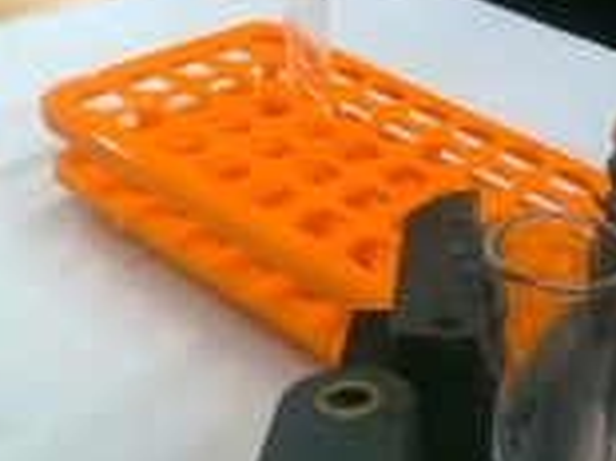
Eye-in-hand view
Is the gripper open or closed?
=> The gripper appears to be closed around a clear glass tube.
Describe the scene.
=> An orange rack with rows of round holes sits on a white surface, with a clear tube standing in one of its holes. In the foreground, a dark gripper is next to another clear glass tube with an open top. Most of the rack's visible holes are empty.
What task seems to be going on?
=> Placing test tubes in a rack.
Please identify which of the spot at pixel x=77, y=5 and the spot at pixel x=228, y=431 is nearest the camera.
=> the spot at pixel x=228, y=431
